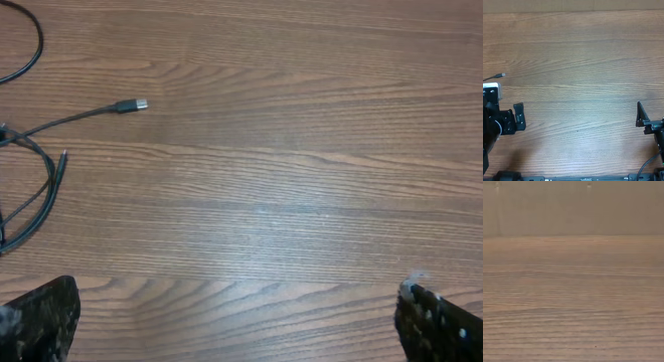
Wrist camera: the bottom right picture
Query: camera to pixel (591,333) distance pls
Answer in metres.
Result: Maybe 0.372m.
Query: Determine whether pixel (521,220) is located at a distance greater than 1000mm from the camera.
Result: no
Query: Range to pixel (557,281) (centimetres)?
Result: I'd say 47.3cm.
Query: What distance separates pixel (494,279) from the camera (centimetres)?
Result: Pixel (494,279) sits about 47.8cm away.
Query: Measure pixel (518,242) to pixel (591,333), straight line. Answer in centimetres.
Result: Roughly 30.5cm.
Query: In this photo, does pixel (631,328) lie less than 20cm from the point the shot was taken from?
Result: no
